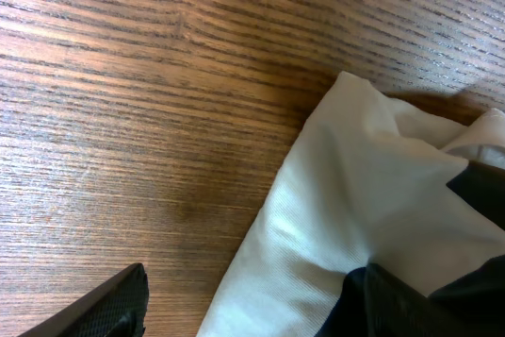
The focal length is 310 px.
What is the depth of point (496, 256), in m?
0.101
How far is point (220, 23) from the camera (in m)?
0.084
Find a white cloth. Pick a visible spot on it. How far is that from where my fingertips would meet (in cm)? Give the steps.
Where the fingertips would meet: pixel (254, 279), depth ≈ 9.5 cm
White cloth: pixel (361, 206), depth ≈ 10.6 cm
Ahead = object depth - fingertip depth = 10.6 - 9.5 = 1.1 cm
Right of the fingertips ≈ 3.7 cm
Down from the fingertips ≈ -2.1 cm
Straight-line distance = √(ahead² + right² + down²) = √(1.1² + 3.7² + (-2.1)²) = 4.4 cm
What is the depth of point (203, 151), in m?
0.102
